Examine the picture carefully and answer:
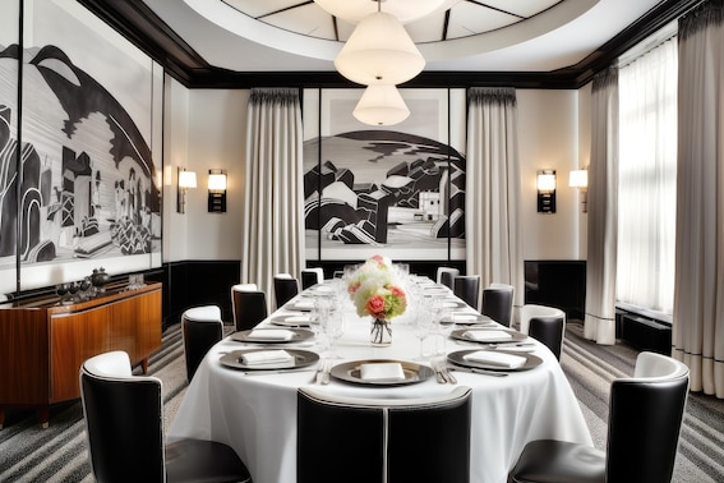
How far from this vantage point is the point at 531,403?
81.3 inches

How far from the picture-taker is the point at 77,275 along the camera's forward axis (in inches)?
191

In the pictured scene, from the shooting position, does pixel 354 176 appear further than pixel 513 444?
Yes

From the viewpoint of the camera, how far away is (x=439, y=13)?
19.6ft

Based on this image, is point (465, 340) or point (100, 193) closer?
point (465, 340)

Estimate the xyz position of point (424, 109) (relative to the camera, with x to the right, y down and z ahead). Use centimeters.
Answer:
(87, -184, 772)

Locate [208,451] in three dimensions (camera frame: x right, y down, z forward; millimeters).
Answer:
(-565, 775, 2085)

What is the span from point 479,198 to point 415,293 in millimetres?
4633

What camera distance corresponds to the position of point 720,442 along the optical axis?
3.41 metres

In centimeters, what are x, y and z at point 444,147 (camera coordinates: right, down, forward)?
(116, -131, 774)

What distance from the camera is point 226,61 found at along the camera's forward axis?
7.00 metres

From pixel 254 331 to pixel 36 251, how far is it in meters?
2.38

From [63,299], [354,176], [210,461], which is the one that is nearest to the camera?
[210,461]

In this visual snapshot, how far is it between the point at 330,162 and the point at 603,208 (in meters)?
3.60

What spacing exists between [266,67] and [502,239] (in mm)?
3888

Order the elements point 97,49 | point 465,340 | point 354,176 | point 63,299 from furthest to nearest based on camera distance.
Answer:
1. point 354,176
2. point 97,49
3. point 63,299
4. point 465,340

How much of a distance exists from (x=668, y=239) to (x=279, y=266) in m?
4.73

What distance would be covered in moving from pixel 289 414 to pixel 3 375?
270 centimetres

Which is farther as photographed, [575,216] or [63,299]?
[575,216]

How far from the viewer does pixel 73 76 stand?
15.6 ft

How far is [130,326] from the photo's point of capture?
4.73m

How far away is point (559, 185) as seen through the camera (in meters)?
7.79

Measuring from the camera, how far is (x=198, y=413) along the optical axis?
2295mm
